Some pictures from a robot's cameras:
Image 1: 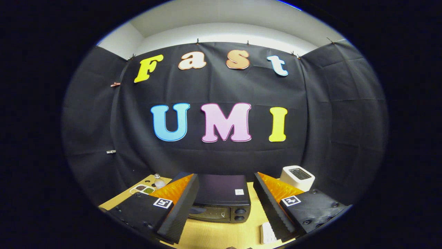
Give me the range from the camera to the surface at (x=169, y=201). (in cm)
Approx. 6.6 cm.
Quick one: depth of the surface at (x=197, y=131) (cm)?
Approx. 78.1 cm.
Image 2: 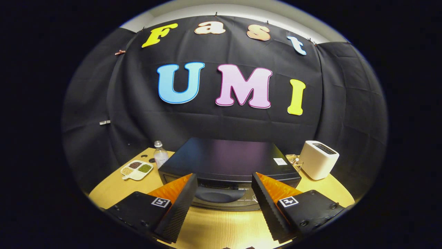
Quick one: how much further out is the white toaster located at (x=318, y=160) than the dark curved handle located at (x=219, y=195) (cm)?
Approx. 18.3 cm.
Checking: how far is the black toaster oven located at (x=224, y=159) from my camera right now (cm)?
Approx. 27.1 cm.
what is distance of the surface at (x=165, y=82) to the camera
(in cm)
Approx. 59.4 cm.
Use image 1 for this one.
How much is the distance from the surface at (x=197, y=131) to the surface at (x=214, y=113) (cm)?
Approx. 18.6 cm.
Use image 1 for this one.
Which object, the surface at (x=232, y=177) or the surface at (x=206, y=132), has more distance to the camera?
The surface at (x=206, y=132).
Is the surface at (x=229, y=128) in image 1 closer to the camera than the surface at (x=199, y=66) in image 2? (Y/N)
N.
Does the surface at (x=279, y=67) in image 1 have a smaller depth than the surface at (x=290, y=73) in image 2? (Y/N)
N.
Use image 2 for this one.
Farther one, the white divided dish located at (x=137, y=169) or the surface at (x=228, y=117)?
The surface at (x=228, y=117).
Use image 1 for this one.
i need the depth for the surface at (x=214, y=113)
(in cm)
Approx. 78.2 cm.
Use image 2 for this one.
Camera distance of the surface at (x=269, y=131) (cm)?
Approx. 73.5 cm.
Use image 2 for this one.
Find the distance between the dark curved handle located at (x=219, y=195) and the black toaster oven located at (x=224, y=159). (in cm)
Approx. 11.5 cm.
